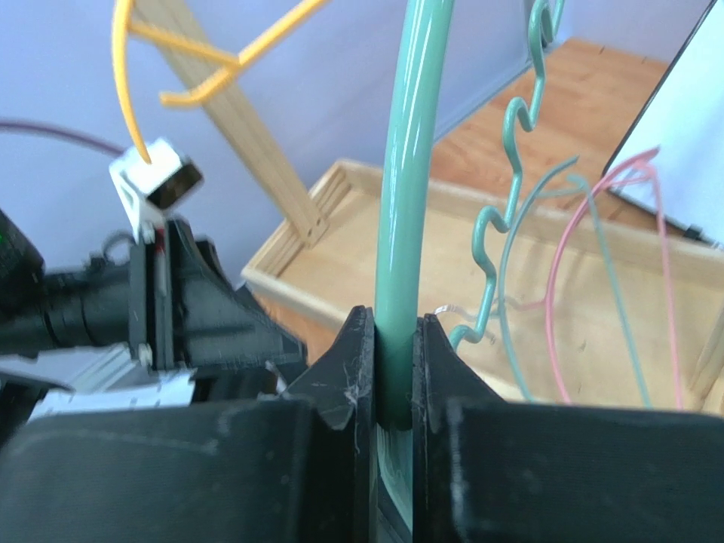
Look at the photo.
<question>Is the point at (316, 74) further back in the scene than the point at (393, 416)?</question>
<answer>Yep</answer>
<question>Give an estimate of the distance between the point at (316, 74) and the point at (376, 141). Report lengths in cm. Digits only.</question>
<answer>16.3</answer>
<question>Where along the depth axis is the point at (477, 130), counting from the camera? Report lengths in cm. Digits only.</question>
<answer>77.0</answer>
<question>Say how far the point at (707, 243) is from the point at (393, 416). Report lengths in cm. Digits only.</question>
<answer>52.7</answer>
<question>what depth is the point at (207, 200) at
Report lengths in cm. Digits only.</question>
<answer>69.4</answer>
<question>Work out how far the point at (261, 283) is from the camera's viewpoint. Report lengths in cm. Digits only.</question>
<answer>66.9</answer>
